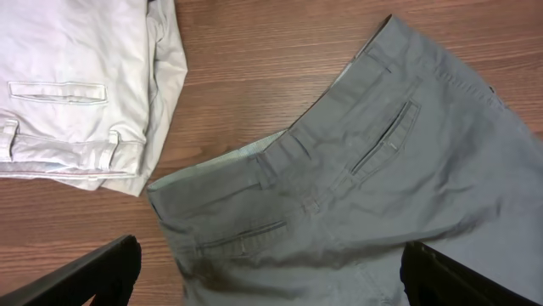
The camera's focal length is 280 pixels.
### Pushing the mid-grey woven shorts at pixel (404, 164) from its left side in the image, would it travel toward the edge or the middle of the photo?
The edge

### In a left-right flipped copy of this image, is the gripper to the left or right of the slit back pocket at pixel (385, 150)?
Right

